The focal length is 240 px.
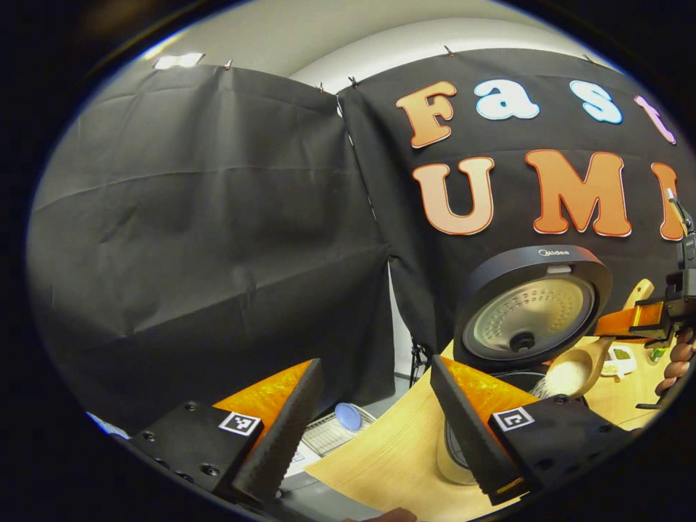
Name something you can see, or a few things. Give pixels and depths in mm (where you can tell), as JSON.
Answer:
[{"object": "wooden table", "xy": [391, 457]}, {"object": "rice cooker", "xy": [533, 312], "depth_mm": 227}, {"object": "wooden spoon", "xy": [576, 370]}]

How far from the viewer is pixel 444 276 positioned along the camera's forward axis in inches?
36.03

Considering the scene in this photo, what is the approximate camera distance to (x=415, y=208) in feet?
3.115

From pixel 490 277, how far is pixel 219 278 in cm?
58.4

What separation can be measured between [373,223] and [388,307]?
1.558 feet

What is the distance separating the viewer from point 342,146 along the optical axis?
996 millimetres

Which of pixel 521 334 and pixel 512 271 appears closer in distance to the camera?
pixel 512 271

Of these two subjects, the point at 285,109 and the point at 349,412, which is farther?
the point at 349,412

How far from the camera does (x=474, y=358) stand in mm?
290

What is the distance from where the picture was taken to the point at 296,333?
700 mm

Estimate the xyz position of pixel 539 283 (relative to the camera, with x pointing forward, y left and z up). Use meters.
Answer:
(0.193, -0.213, -0.029)

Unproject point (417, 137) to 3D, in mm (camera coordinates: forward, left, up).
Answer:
(808, -278, 590)

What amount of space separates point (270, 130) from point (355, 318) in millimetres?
913

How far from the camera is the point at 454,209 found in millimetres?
776

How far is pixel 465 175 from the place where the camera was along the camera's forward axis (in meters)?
0.704

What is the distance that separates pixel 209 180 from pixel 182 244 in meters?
0.218

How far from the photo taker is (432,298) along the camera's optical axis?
1.045 meters
